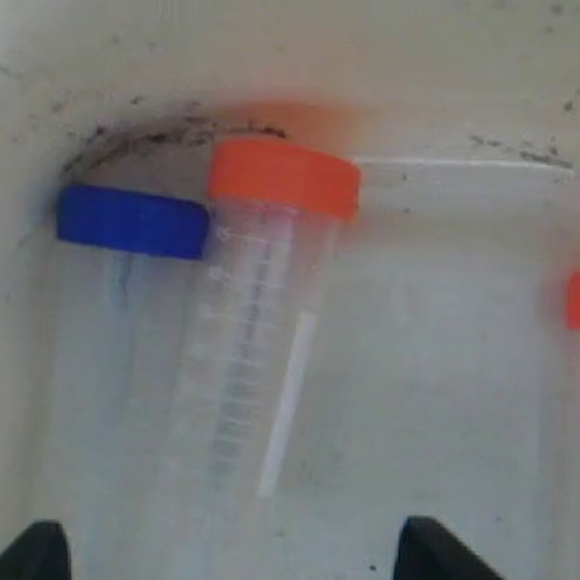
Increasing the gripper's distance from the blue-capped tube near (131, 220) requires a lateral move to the right.
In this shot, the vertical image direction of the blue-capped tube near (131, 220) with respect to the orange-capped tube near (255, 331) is up.
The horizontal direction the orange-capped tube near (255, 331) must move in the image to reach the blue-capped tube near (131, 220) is left.
